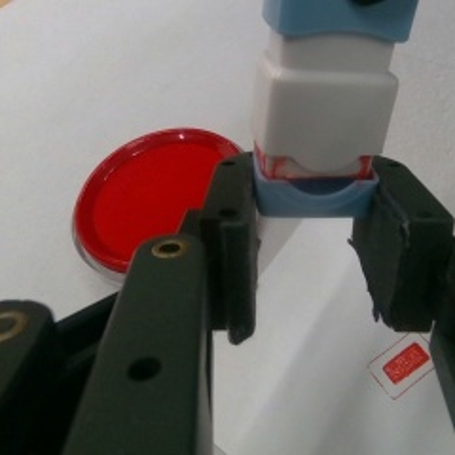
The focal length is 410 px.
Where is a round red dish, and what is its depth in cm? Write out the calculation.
Location: (146, 184)
Edges: (85, 252), (205, 131)
Size in the image = √((205 − 85)² + (252 − 131)²) = 170 px
Physical size ≈ 7.4 cm
Depth = focal length × physical size ÷ size in the image = 410 × 7.4 ÷ 170 = 17.8 cm
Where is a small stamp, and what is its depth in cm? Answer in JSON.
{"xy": [400, 364], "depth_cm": 13.5}
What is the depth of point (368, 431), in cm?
12.5
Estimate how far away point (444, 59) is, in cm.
22.3
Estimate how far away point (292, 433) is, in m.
0.128
